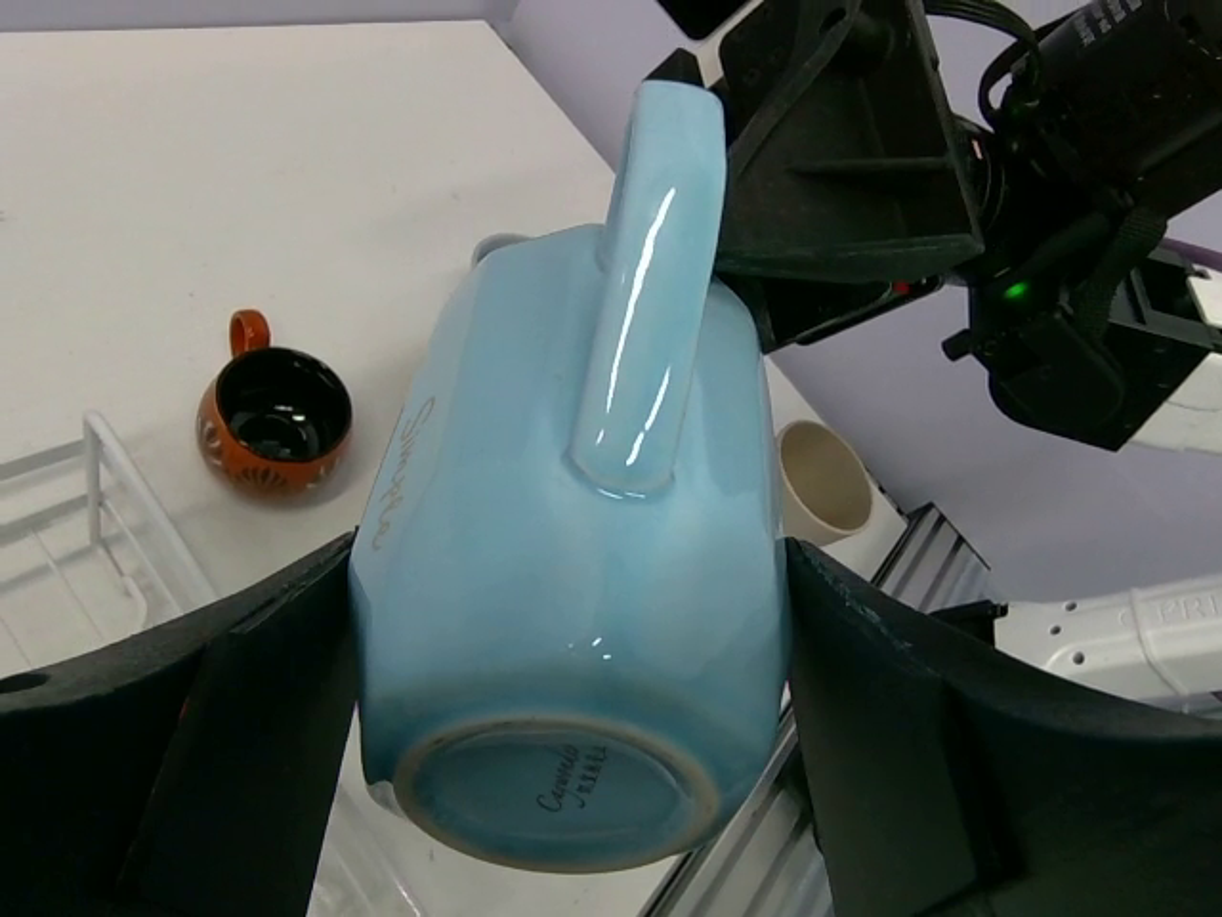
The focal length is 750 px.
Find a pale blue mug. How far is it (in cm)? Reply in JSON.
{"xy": [569, 558], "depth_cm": 10.0}
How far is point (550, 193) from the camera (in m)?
0.716
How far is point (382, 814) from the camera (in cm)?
39.0
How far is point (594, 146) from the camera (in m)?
0.842
